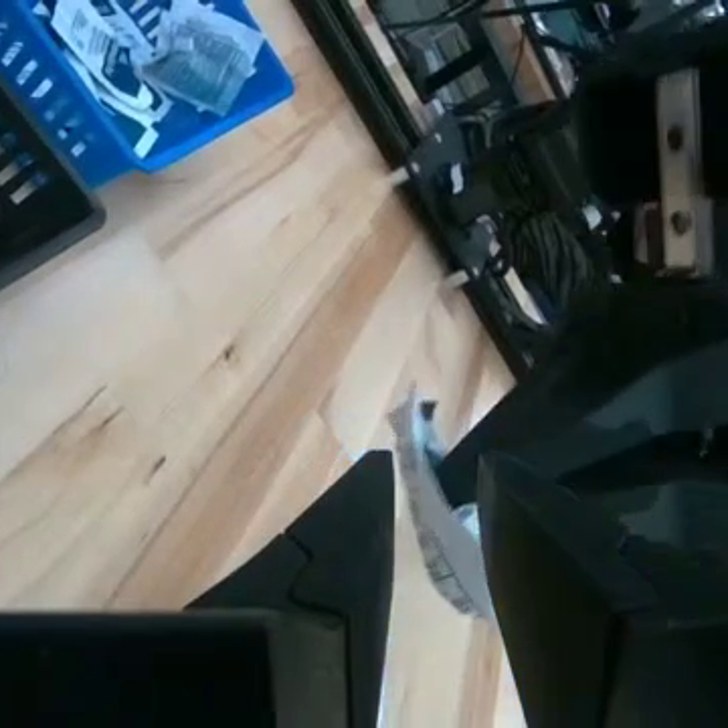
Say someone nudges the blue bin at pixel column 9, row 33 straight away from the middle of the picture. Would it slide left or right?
left
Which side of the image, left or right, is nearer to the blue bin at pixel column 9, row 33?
left
